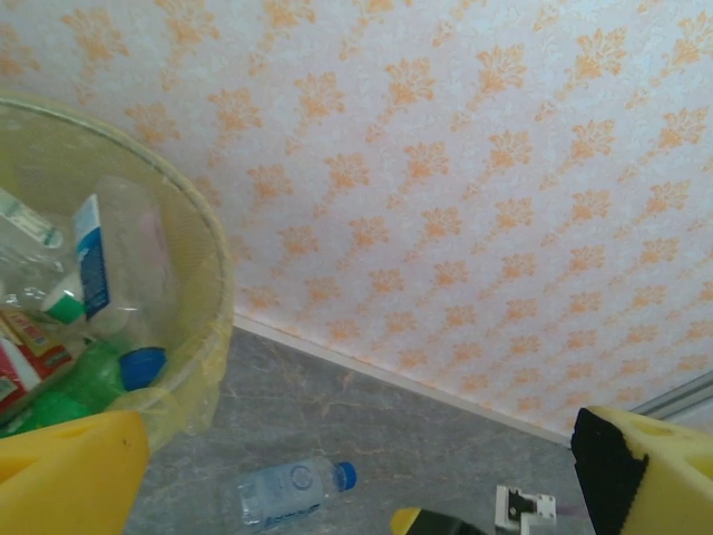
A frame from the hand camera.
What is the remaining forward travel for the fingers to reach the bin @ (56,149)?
Approximately 27.5 centimeters

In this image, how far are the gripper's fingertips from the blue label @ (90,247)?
Approximately 29.0 centimeters

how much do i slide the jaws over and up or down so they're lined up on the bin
Left: 23.7 centimeters, up: 0.7 centimeters

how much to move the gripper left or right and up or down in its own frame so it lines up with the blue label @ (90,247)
Left: 19.0 centimeters, down: 5.0 centimeters

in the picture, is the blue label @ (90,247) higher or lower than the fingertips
Higher

